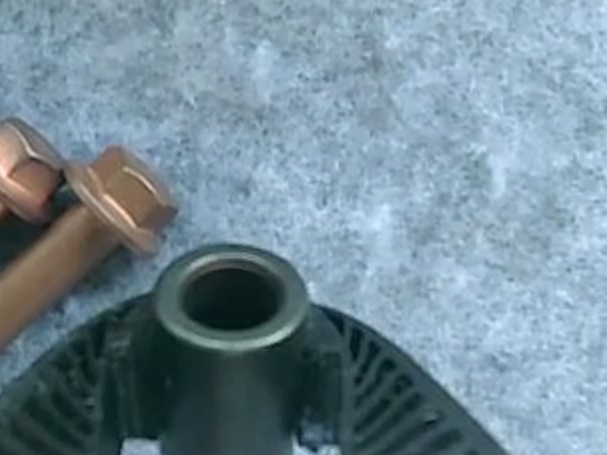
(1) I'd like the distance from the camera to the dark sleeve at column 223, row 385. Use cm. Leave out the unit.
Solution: 10.8
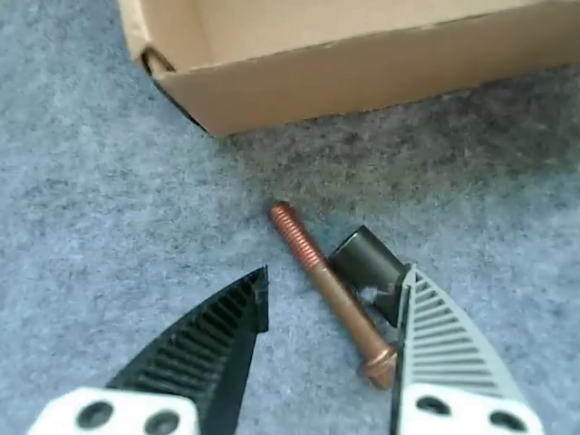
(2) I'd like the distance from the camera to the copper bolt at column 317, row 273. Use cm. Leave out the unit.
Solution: 14.0
